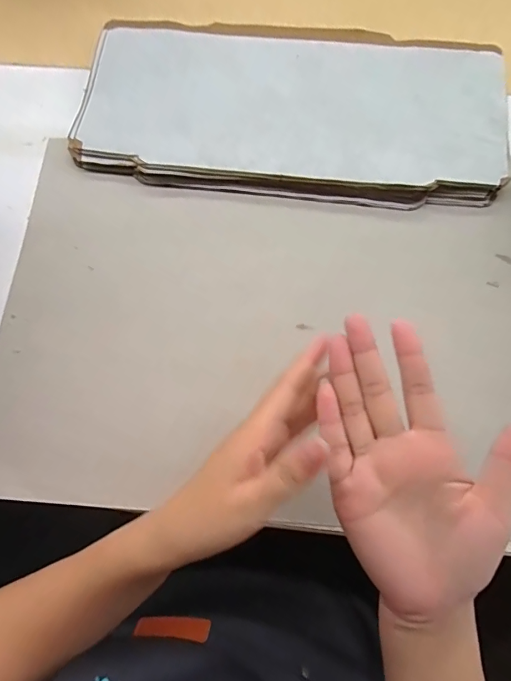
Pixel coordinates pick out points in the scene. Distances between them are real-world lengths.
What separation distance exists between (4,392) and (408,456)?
340 millimetres

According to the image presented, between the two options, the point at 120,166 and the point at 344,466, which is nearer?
the point at 344,466

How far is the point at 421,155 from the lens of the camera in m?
0.39

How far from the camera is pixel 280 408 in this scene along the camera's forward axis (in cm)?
25.1

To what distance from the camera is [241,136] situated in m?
0.41

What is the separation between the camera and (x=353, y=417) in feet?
0.80

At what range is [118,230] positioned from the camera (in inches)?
15.86

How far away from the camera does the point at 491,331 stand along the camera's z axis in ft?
1.21

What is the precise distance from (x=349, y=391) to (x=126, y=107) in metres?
0.39

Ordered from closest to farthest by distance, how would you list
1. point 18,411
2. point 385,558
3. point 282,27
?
point 385,558 → point 18,411 → point 282,27

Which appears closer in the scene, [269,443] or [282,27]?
[269,443]

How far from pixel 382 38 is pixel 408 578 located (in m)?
0.51

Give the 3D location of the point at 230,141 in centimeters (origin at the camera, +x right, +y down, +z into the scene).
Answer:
(-2.5, -20.0, 41.0)

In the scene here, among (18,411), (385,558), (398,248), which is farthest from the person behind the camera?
(398,248)

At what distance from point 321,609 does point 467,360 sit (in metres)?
0.28

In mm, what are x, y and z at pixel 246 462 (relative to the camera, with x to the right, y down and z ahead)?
(-5, 71, 235)

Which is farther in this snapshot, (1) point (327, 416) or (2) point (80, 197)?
(2) point (80, 197)

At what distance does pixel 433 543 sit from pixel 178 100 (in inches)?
17.75

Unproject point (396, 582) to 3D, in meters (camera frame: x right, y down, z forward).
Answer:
(0.082, 0.140, 0.231)

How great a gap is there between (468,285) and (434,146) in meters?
0.14

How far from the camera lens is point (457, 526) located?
22.9 cm

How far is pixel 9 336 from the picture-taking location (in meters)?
0.38

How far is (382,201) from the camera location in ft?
1.31
